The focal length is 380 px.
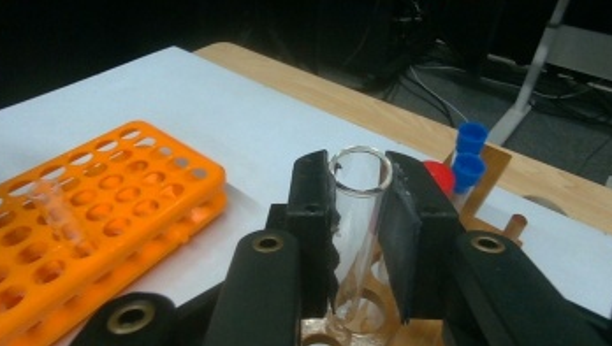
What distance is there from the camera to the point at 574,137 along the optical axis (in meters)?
1.49

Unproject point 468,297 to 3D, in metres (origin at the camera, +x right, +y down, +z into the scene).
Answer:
(0.027, 0.021, 0.062)

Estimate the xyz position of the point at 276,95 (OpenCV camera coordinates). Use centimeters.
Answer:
(-3.7, -9.9, 49.0)

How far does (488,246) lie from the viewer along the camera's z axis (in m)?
0.07

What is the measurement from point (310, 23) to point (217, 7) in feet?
1.23

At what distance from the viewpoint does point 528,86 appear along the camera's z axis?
149.8cm

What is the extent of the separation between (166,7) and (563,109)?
1678 millimetres

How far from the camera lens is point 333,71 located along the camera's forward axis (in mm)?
1670

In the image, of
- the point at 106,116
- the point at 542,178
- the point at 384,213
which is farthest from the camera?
the point at 106,116

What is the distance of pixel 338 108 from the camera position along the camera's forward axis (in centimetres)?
50.6

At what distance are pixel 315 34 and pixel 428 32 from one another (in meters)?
0.72

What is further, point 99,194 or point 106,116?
point 106,116

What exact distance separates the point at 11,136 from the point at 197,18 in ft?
3.79

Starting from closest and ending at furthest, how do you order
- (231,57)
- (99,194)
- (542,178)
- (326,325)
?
1. (326,325)
2. (99,194)
3. (542,178)
4. (231,57)

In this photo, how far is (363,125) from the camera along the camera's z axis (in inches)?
18.64

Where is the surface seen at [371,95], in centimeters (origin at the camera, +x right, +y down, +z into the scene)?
(30.0, -35.1, 171.7)

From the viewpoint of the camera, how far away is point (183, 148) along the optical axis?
12.77 inches

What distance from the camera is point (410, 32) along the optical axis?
5.893 feet

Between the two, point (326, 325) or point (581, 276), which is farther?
point (581, 276)

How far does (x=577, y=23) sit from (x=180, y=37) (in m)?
1.58

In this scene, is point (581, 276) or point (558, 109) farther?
point (558, 109)

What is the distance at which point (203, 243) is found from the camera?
1.024ft

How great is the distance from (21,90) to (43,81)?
0.06 meters
